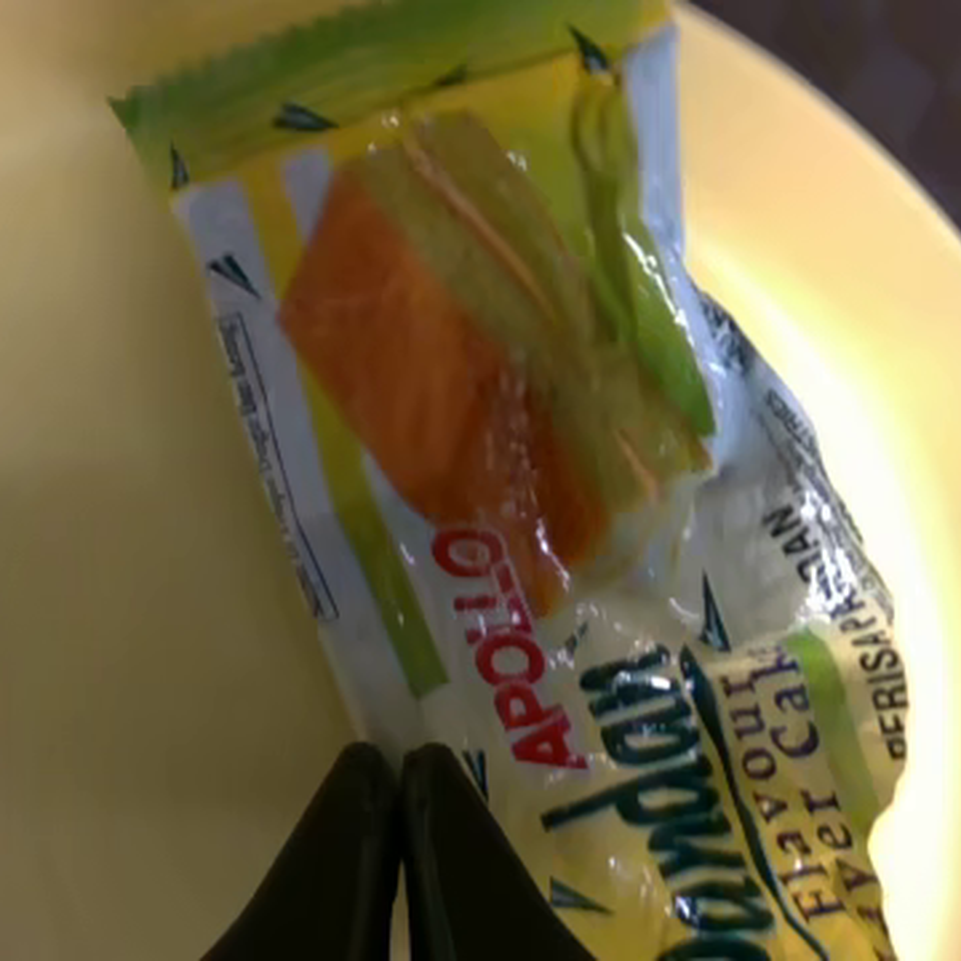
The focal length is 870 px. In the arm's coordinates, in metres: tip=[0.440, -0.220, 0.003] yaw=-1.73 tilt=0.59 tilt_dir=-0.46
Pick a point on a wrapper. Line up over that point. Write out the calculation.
Wrapper: at (599, 599)
Spot straight below the gripper: (379, 789)
Offset right in the picture ≈ 0.019 m
Offset up in the picture ≈ 0.021 m
Picture right, in the arm's axes = (cos(yaw), sin(yaw)) = (cos(-1.73), sin(-1.73)) = (-0.159, -0.987)
Picture up, in the arm's axes = (-sin(yaw), cos(yaw)) = (0.987, -0.159)
Move = offset right × picture right + offset up × picture up = 0.019 × (-0.159, -0.987) + 0.021 × (0.987, -0.159) = (0.018, -0.022) m
New position = tip + move = (0.440, -0.220) + (0.018, -0.022) = (0.458, -0.242) m
Distance to move = √(0.018² + (-0.022)²) = 0.028 m
Lined up before moving (within 0.02 m)? 0.028 ≥ 0.02, so no
